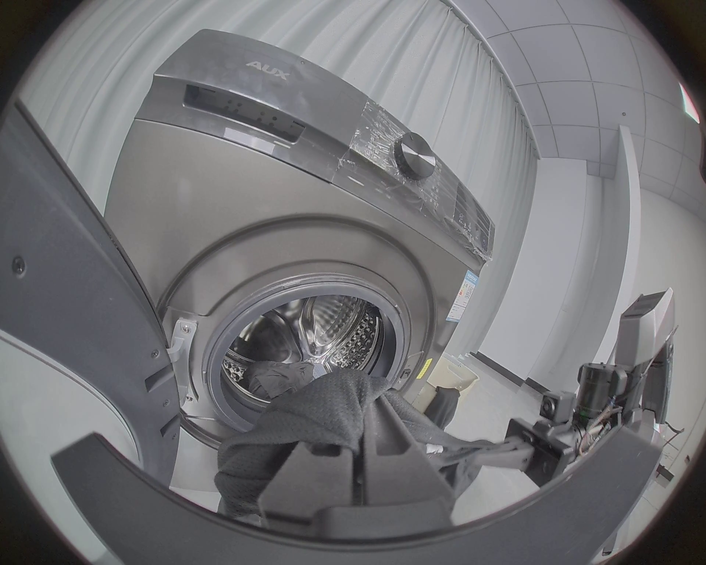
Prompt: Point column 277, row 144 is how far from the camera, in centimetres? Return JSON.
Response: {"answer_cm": 14.3}

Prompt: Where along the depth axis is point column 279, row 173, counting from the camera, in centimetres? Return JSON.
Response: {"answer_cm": 15.4}

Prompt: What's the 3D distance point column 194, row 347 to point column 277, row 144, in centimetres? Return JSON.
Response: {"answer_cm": 22.9}

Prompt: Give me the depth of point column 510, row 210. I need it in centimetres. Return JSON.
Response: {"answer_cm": 148.6}

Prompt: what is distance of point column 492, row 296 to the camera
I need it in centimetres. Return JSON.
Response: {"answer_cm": 175.5}

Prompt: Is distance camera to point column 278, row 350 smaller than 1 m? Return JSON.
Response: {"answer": true}

